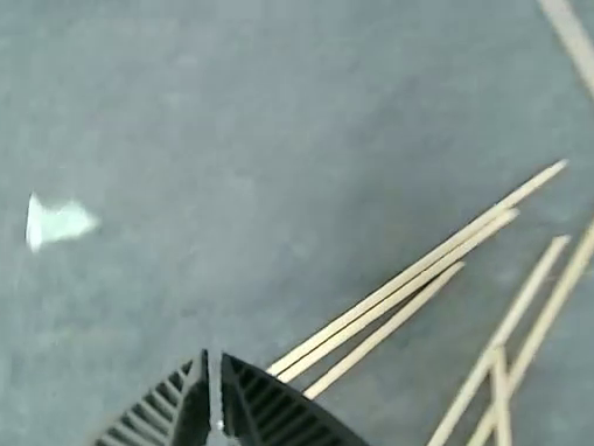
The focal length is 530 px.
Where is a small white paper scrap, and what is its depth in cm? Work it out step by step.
Pixel: (57, 221)
Edges: (26, 221), (88, 232)
Span in the image = √((88 - 26)² + (232 - 221)²) = 63 px
Actual span ≈ 2.9 cm
Distance from the camera = focal length · actual span / span in the image = 530 · 2.9 / 63 = 24.4 cm
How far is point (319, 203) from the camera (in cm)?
25.2
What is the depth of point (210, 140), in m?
0.250
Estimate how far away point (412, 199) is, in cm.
25.4
